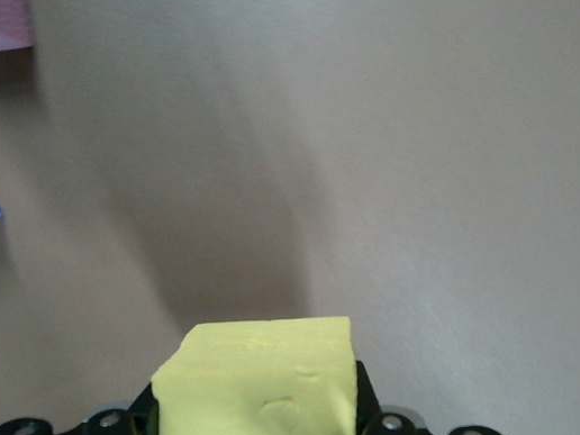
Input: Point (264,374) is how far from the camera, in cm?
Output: 11.8 cm.
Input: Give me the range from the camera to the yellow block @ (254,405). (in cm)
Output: 11.8 cm.
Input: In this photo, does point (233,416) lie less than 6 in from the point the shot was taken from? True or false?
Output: True.
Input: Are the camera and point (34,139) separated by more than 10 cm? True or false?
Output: True.
